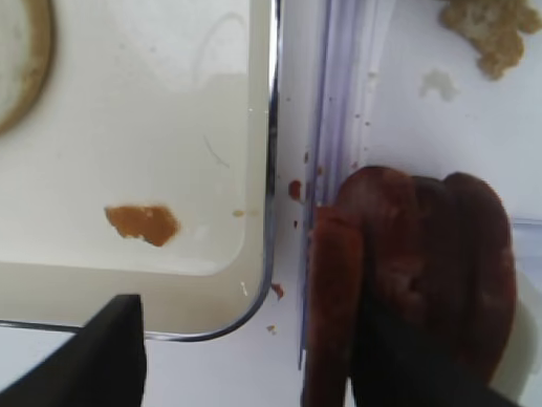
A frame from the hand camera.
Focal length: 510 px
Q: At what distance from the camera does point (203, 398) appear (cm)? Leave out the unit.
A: 21.4
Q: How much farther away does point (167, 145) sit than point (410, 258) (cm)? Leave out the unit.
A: 4.9
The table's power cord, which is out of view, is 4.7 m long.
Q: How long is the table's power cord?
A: 4.7 m long
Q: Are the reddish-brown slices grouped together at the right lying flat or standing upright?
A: Upright
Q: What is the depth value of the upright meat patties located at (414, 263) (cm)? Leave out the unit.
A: 12.0
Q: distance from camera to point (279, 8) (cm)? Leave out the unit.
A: 14.8
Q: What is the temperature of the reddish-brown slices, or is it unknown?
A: Unknown
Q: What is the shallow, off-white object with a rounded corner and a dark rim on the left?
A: Tray
